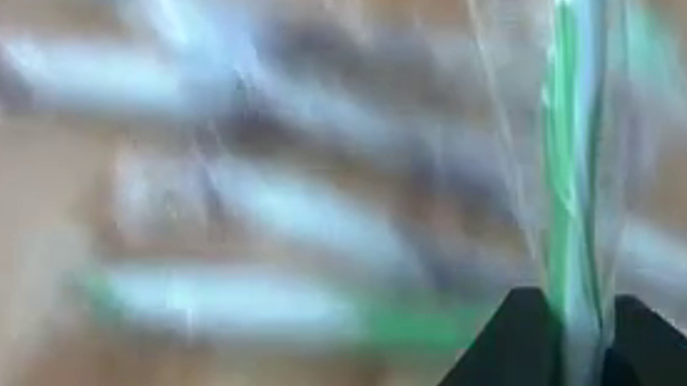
Operator: Depth reading at the point at <237, 1>, in millimetres?
Robot: I'd say 259 millimeters.
Operator: Say how far the point at <237, 1> is from the point at <628, 272>. (in millimetres)
Robot: My estimate is 144 millimeters.
Operator: Kindly provide the distance between the point at <429, 78> and the point at <431, 210>. (in millimetres)
Robot: They're about 44 millimeters apart.
Operator: I'd like the distance from the camera to the point at <628, 272>. (in millimetres)
Robot: Roughly 204 millimeters from the viewpoint.
Operator: What depth would a depth sensor at the camera report for the point at <431, 210>, in millimetres?
Robot: That's 221 millimeters.
Operator: Compute the depth of the point at <314, 310> in camera coordinates. (in millimetres)
Robot: 204 millimeters from the camera.
